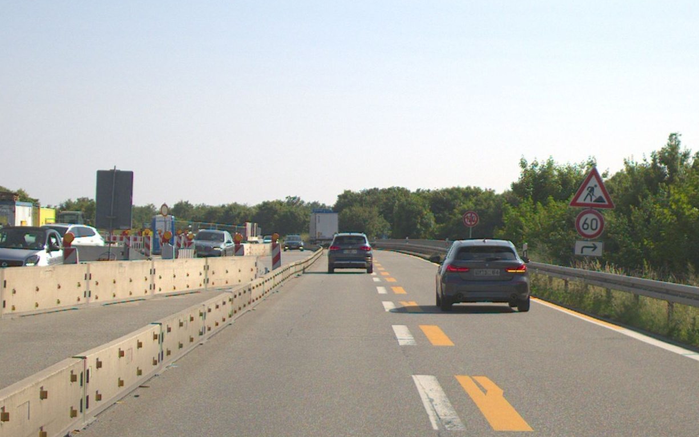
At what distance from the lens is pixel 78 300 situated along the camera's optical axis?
36.9m

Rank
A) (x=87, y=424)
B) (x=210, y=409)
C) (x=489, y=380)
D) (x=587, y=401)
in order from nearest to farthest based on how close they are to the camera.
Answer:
(x=87, y=424), (x=210, y=409), (x=587, y=401), (x=489, y=380)

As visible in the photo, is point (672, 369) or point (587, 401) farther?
point (672, 369)

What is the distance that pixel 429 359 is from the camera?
2316 cm

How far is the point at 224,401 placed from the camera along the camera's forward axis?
17.1m

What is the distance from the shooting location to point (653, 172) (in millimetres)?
68842

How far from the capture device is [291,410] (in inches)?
640

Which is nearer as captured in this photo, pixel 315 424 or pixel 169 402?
pixel 315 424

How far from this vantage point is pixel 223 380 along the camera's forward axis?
19.3m

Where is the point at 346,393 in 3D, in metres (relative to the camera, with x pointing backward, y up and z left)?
(-17.97, -1.60, 0.03)

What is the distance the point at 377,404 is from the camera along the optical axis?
16920mm

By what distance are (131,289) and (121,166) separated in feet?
86.6

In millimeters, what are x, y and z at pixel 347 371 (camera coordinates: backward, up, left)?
(-20898, -1626, 16)

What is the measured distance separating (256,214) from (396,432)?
138ft

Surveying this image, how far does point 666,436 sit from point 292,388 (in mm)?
4953

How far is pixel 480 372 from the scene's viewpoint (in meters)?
20.8

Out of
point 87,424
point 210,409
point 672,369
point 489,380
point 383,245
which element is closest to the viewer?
point 87,424

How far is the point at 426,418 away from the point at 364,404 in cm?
129

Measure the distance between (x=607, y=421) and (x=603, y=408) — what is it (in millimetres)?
1213

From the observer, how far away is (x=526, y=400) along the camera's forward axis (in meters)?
17.6

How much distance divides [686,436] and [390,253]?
61.5 m

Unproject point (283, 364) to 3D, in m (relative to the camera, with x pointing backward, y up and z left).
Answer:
(-21.96, -1.63, 0.74)

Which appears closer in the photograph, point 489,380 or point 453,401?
point 453,401
